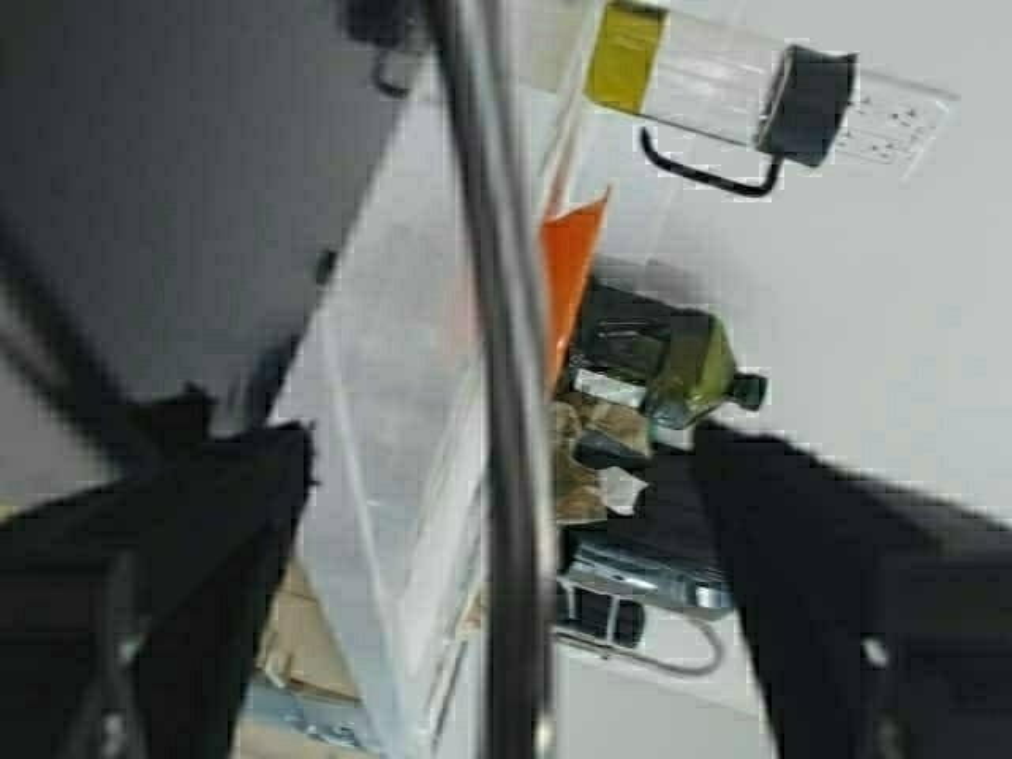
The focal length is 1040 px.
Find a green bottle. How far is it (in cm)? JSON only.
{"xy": [652, 356], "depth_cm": 117.1}
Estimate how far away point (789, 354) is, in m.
1.280
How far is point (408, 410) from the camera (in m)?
0.434
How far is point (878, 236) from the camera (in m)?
1.066
